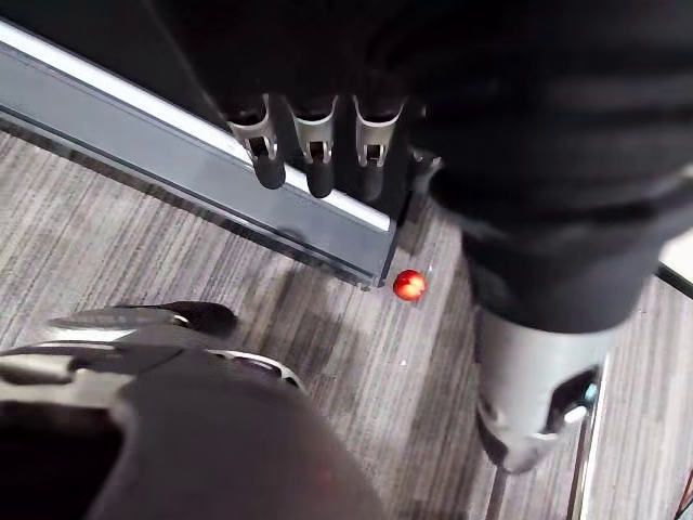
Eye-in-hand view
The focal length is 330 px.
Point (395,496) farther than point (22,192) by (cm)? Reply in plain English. The camera's distance to point (395,496) is greater than its distance to point (22,192) by 10.6 cm.
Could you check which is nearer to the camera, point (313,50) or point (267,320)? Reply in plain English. Between point (313,50) and point (267,320), the lens is nearest to point (313,50).
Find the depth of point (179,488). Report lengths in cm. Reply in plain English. The depth of point (179,488) is 9.6 cm.
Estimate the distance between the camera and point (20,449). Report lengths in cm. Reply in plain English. The photo places point (20,449) at a depth of 10.5 cm.
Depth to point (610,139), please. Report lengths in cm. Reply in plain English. Point (610,139) is at a depth of 5.0 cm.
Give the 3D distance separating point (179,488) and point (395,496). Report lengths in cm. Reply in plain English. The distance of point (179,488) from point (395,496) is about 61.0 cm.
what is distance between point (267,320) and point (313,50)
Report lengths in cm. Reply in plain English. Point (267,320) and point (313,50) sit about 53.0 cm from each other.
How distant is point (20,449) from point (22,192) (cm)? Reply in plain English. Measured point to point, point (22,192) and point (20,449) are 56.5 cm apart.
